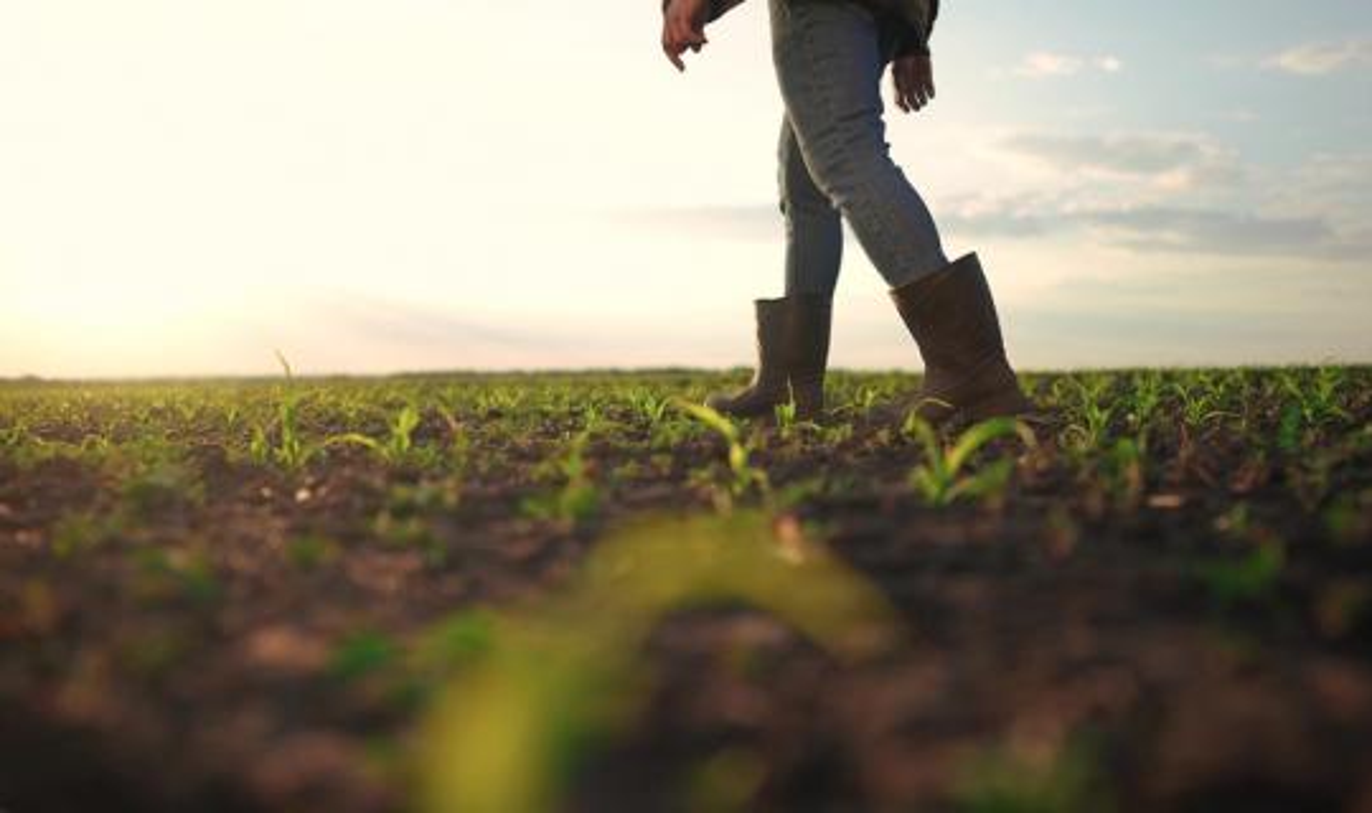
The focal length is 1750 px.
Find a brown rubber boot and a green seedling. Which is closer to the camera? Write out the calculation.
Brown rubber boot: pixel (959, 346), depth ≈ 311.7 cm
Green seedling: pixel (956, 461), depth ≈ 239.0 cm
Depths: 239.0 < 311.7
Closer: green seedling
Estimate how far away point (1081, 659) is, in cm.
183.5
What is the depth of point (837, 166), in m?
3.098
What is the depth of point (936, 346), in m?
3.119
